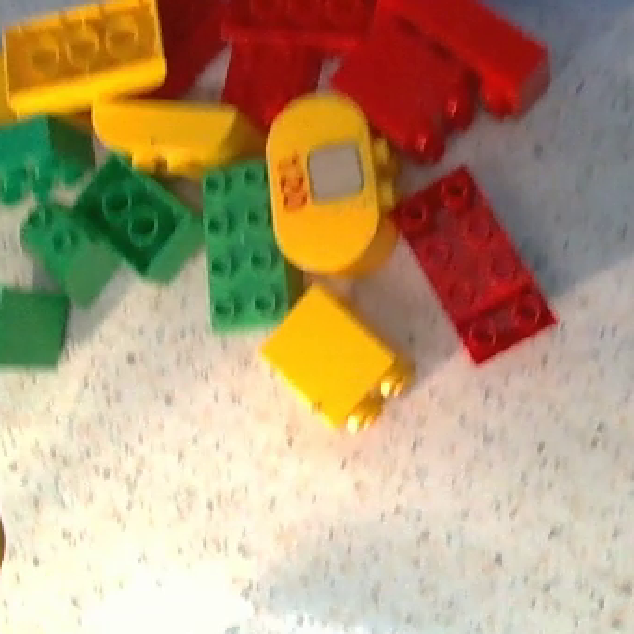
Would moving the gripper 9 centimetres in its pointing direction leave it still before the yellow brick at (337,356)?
yes
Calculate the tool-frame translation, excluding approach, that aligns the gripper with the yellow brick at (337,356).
left: 0.5 centimetres, then down: 6.9 centimetres
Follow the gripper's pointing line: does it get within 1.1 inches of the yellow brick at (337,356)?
no
